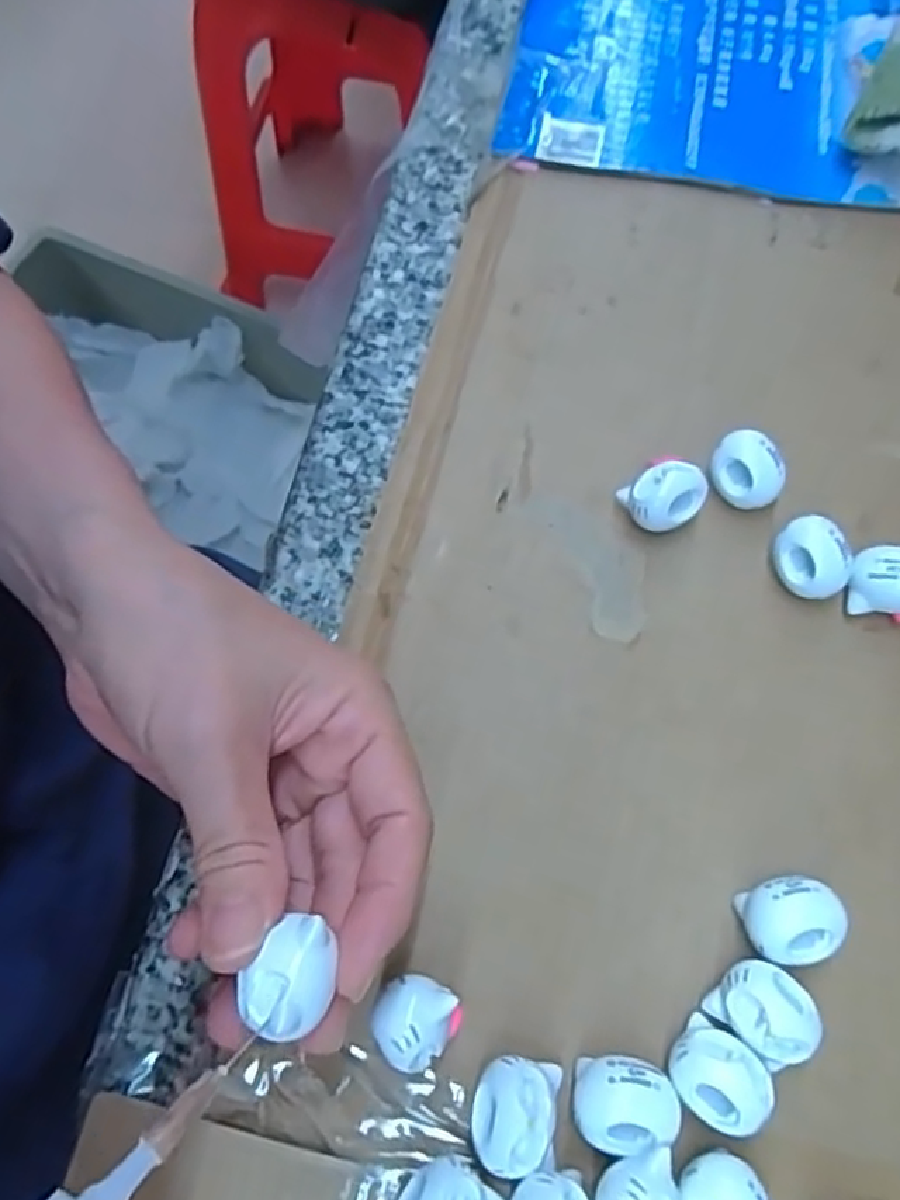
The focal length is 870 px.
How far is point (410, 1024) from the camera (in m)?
0.217
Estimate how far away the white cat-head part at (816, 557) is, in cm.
27.9
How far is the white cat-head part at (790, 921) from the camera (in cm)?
23.7
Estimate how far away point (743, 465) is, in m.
0.280
